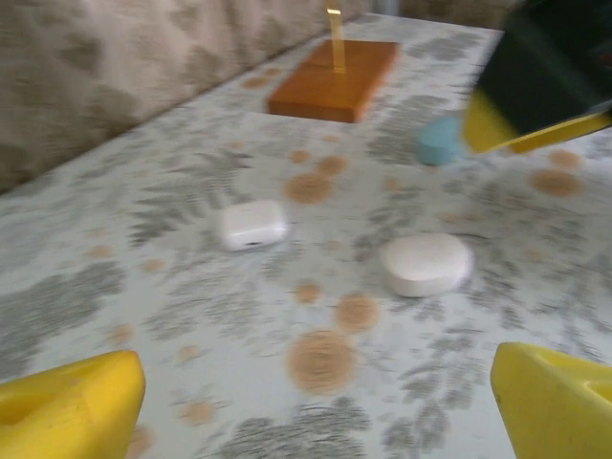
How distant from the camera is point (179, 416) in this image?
0.218 metres

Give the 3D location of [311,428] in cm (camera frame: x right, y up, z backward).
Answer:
(0.1, -11.0, -20.6)

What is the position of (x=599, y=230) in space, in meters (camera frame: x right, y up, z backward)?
(0.223, -0.001, -0.283)

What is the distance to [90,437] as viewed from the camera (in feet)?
0.231

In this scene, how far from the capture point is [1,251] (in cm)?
33.8

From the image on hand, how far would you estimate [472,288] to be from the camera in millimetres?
259

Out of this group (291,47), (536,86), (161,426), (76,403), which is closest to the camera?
(76,403)

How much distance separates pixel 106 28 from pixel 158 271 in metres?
0.317

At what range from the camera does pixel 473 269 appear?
0.270m

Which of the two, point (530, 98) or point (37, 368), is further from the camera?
point (37, 368)

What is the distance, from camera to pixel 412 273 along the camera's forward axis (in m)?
0.246

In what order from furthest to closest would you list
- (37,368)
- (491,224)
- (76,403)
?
(491,224), (37,368), (76,403)

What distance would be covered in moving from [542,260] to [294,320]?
7.30 inches

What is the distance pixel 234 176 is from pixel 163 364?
7.96 inches

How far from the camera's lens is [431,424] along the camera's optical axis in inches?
7.91

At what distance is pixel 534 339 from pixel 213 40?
1.749 ft

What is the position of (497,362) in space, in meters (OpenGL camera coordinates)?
(0.046, -0.032, -0.090)

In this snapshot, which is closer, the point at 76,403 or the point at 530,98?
the point at 76,403

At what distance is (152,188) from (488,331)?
331mm

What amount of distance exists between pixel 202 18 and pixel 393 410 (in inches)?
20.85

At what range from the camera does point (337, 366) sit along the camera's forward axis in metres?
0.230

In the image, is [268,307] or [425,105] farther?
[425,105]

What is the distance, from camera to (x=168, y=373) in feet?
0.779
